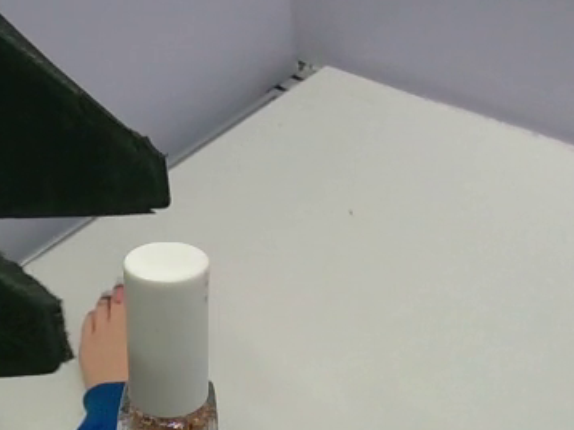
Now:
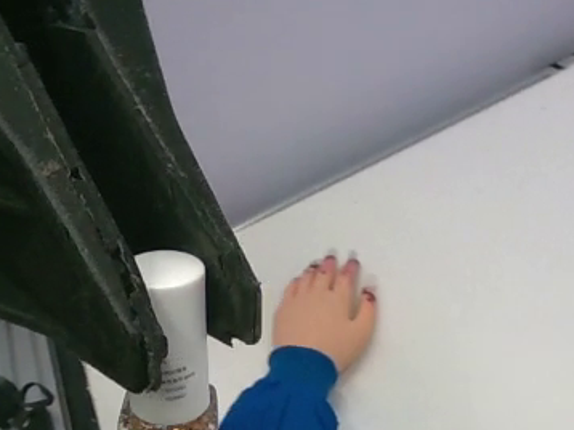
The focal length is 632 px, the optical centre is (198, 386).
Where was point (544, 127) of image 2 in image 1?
[285, 142]
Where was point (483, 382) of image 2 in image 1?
[292, 382]
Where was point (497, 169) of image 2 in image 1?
[255, 183]
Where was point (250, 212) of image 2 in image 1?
[24, 251]
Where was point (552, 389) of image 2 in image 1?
[352, 376]
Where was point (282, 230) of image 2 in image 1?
[64, 265]
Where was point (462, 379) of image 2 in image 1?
[273, 383]
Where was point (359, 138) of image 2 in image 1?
hidden
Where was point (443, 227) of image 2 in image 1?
[220, 242]
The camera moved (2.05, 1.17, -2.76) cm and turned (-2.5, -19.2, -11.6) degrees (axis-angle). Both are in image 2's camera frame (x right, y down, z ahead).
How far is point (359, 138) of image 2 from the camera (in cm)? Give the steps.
Match in image 1: hidden, so can't triangulate
Depth: about 76.0 cm
